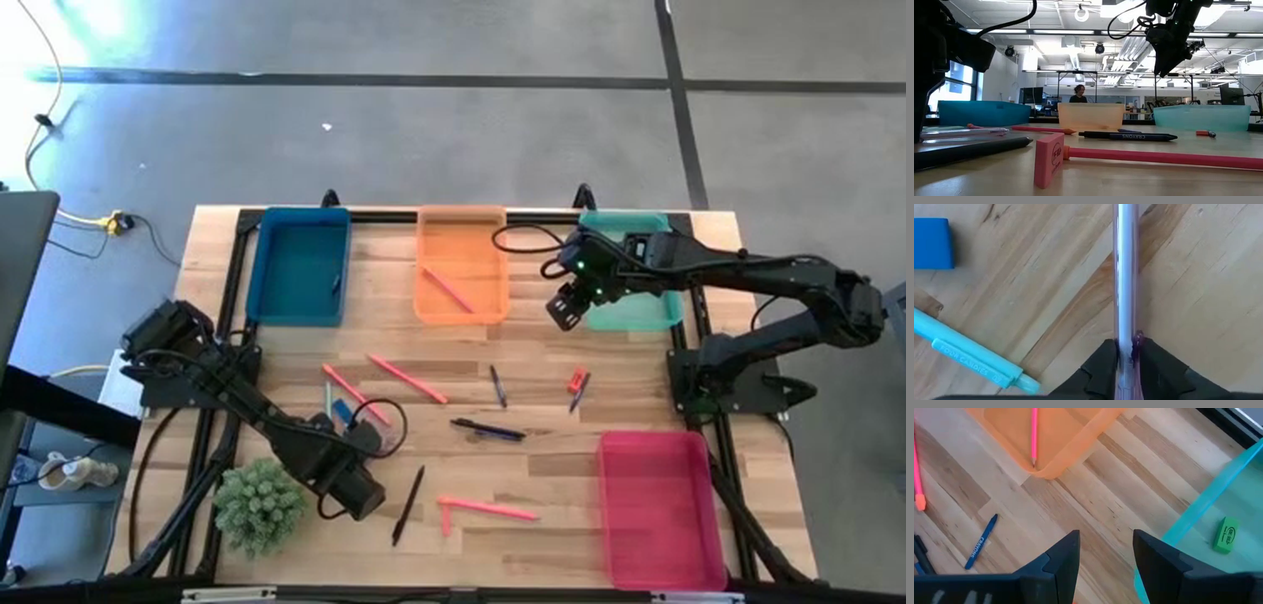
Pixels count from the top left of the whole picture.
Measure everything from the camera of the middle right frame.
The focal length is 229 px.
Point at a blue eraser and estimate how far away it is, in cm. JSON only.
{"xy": [918, 244], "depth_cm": 9.0}
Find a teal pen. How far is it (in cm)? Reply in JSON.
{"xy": [952, 350], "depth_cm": 9.9}
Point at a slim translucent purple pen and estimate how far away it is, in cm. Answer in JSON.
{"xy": [1125, 267], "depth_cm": 9.0}
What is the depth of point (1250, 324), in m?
0.099
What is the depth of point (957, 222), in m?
0.092
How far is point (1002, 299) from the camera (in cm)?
9.9
